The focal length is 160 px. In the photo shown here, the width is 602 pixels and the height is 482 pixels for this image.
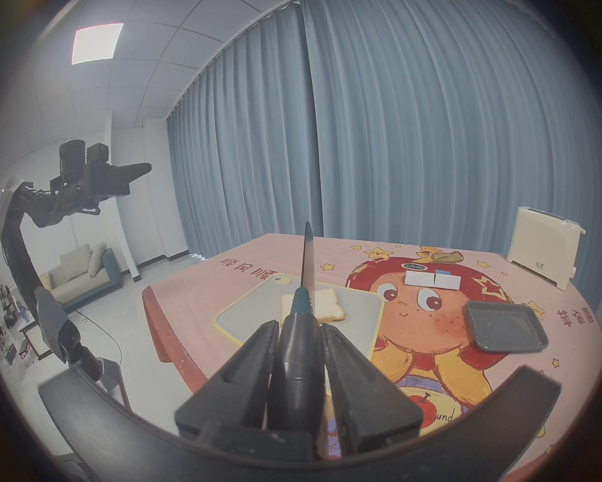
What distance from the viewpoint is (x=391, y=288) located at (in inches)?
11.62

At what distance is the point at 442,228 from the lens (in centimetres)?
77.1

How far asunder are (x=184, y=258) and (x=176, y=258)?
0.722 feet

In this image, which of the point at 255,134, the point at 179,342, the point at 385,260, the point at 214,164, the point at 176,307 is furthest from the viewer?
the point at 214,164

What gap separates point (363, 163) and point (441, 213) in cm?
56.1

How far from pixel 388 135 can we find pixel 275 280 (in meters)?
0.98

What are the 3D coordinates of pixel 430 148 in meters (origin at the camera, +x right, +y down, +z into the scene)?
(0.712, -0.504, 0.680)

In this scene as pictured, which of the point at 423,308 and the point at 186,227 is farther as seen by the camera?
the point at 186,227

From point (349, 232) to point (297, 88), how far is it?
1.10 meters

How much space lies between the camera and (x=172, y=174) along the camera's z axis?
102.04 inches

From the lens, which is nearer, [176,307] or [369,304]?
[369,304]

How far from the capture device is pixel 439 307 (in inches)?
8.49

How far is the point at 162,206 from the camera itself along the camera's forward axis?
2568 millimetres

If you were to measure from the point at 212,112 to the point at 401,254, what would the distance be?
2.26 metres

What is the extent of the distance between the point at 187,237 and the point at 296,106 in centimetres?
305.4

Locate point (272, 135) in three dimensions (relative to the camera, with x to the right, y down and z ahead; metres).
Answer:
(-0.235, -0.846, 1.174)

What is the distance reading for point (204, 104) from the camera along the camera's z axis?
1.47m

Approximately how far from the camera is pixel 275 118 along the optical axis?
1.10 metres

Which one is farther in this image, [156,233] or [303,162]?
[156,233]

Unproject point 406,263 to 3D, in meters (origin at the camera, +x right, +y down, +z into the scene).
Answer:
(0.271, 0.061, 0.374)

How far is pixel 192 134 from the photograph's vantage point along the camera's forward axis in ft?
5.93

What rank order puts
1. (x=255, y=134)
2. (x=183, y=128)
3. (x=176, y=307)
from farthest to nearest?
(x=183, y=128)
(x=255, y=134)
(x=176, y=307)

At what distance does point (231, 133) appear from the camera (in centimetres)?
140.5
